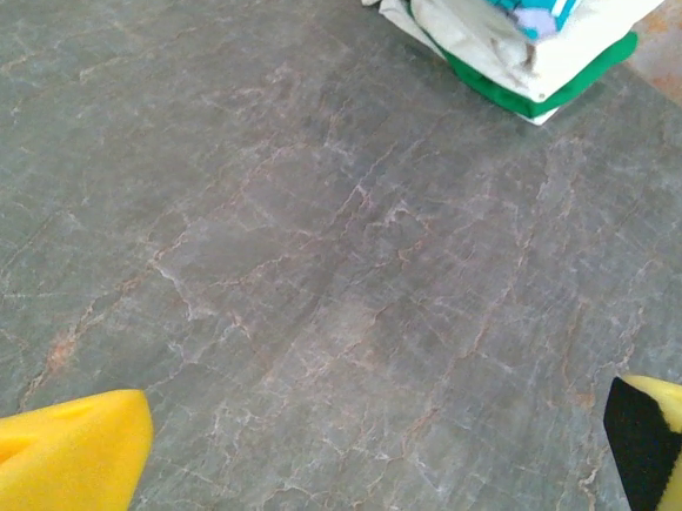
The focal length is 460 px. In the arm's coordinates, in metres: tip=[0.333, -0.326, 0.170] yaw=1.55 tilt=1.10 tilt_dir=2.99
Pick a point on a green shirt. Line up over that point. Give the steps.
Green shirt: pixel (576, 87)
Spot straight below the gripper: (301, 493)
Error right in the picture ≈ 0.205 m
Error up in the picture ≈ 0.306 m
Picture right, in the arm's axes = (cos(yaw), sin(yaw)) = (cos(1.55), sin(1.55)) = (0.021, 1.000)
Picture up, in the arm's axes = (-sin(yaw), cos(yaw)) = (-1.000, 0.021)
Move = error right × picture right + error up × picture up = 0.205 × (0.021, 1.000) + 0.306 × (-1.000, 0.021) = (-0.302, 0.211) m
Target = tip + move = (0.333, -0.326) + (-0.302, 0.211) = (0.031, -0.115) m
Distance to move = √((-0.302)² + 0.211²) = 0.368 m
Lined up already (within 0.02 m)? 0.368 ≥ 0.02, so no
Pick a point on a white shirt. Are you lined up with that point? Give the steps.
White shirt: pixel (517, 41)
Spot straight below the gripper: (301, 493)
Error right in the picture ≈ 0.130 m
Error up in the picture ≈ 0.295 m
Picture right, in the arm's axes = (cos(yaw), sin(yaw)) = (cos(1.55), sin(1.55)) = (0.021, 1.000)
Picture up, in the arm's axes = (-sin(yaw), cos(yaw)) = (-1.000, 0.021)
Move = error right × picture right + error up × picture up = 0.130 × (0.021, 1.000) + 0.295 × (-1.000, 0.021) = (-0.292, 0.136) m
Target = tip + move = (0.333, -0.326) + (-0.292, 0.136) = (0.041, -0.190) m
Distance to move = √((-0.292)² + 0.136²) = 0.322 m
Lined up (within 0.02 m)? 0.322 ≥ 0.02, so no
